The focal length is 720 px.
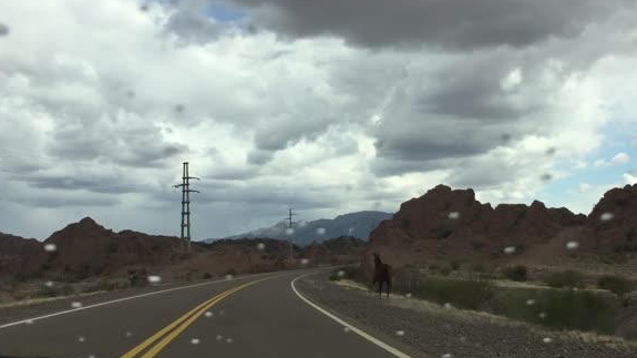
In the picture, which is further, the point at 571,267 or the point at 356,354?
the point at 571,267

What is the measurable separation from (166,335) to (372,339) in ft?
12.7

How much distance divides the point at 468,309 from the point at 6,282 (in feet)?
174

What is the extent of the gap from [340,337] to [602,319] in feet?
49.2

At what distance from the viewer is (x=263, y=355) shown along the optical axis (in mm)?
11315

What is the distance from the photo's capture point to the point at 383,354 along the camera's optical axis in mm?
11586

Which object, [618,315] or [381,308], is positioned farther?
[618,315]

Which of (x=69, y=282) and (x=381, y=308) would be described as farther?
(x=69, y=282)

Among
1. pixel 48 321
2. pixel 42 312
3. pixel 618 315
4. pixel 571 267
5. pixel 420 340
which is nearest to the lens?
pixel 420 340

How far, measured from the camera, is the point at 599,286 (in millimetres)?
41294

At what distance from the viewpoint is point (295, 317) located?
60.9 feet

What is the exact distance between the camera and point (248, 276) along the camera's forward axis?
65.4 meters

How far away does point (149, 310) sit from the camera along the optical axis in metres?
20.2

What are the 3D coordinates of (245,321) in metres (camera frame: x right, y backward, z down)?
(-1.72, -17.06, 3.36)

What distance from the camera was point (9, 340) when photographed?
42.3 ft

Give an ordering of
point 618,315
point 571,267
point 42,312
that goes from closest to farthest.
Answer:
point 42,312, point 618,315, point 571,267

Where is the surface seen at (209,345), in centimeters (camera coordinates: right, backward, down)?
(-185, -1240, 284)

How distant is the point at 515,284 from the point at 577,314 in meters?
21.8

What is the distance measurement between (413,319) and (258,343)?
7209 millimetres

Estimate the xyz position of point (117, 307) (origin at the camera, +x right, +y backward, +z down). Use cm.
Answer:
(-595, -2159, 381)

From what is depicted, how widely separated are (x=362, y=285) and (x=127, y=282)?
1890cm

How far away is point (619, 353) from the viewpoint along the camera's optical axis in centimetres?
1351

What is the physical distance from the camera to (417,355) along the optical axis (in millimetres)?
11577
